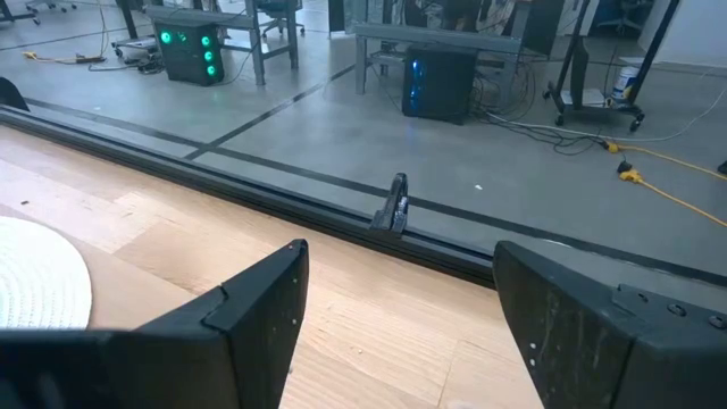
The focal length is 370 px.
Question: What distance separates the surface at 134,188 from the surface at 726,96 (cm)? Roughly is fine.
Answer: I get 426 cm.

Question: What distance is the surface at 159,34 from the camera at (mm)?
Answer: 2982 mm, roughly.

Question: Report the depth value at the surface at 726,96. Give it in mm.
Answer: Maybe 3008 mm.

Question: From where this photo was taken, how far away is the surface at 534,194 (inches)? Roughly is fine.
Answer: Close to 73 in.

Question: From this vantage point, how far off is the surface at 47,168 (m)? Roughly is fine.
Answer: Looks like 0.39 m.

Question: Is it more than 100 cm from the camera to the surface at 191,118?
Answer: yes

